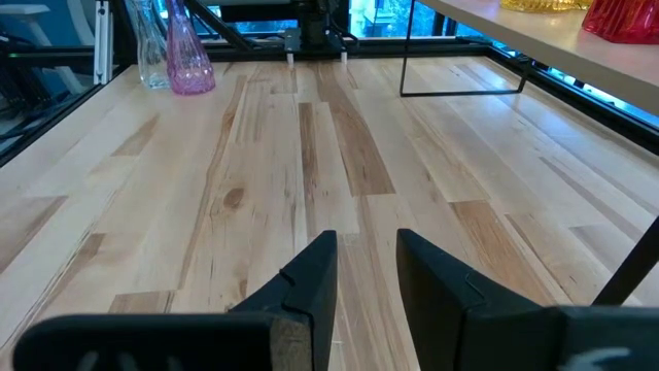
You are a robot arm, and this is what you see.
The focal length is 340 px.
Relative to the jaws, the side-to-side position of the red vase at x=621, y=20 is 17.1 cm right.
The along-axis distance from the fingertips to the red vase at x=621, y=20 works out to 14.0 cm.
The vertical component of the red vase at x=621, y=20's offset from the gripper axis, in the wrist image, is 8.1 cm up.
